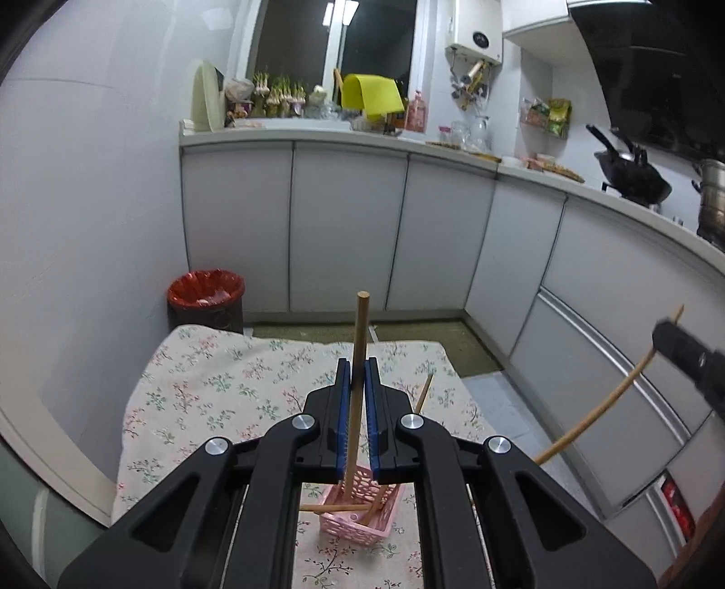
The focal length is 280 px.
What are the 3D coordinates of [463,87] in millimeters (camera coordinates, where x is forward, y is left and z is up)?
(1169, -602, 1215)

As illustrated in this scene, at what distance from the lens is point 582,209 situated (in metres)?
0.606

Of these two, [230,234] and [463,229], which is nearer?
[230,234]

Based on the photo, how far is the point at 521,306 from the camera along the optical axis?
91.2cm

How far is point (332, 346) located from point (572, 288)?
0.731 m

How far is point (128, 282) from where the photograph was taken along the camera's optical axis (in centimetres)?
51.3

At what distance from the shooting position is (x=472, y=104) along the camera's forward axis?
1.264m

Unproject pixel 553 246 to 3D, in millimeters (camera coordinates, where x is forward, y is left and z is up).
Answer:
(746, -641, 177)

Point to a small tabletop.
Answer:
[204, 385]

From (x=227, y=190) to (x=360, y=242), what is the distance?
0.525 m

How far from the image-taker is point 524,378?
880mm

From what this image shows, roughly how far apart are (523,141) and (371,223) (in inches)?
40.36

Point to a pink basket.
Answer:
(363,517)

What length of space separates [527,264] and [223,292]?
1058 millimetres

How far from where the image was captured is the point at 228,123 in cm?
107.8

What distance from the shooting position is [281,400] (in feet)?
1.464

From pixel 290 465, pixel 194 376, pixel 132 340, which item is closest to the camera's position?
pixel 290 465

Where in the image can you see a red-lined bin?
(206, 295)

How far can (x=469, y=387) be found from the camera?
950 millimetres

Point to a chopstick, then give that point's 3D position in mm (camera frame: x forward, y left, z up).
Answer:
(361, 326), at (127, -1, -12)

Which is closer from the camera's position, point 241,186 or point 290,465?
point 290,465
